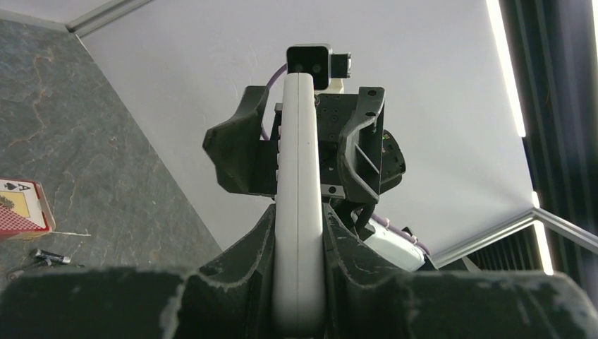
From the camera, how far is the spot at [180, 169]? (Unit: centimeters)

80 centimeters

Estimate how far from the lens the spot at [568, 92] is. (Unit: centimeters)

210 centimeters

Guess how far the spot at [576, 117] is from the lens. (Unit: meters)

2.13 meters

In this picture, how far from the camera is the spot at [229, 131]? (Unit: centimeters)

21 centimeters

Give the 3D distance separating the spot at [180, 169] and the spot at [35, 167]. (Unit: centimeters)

40 centimeters

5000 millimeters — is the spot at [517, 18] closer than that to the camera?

yes

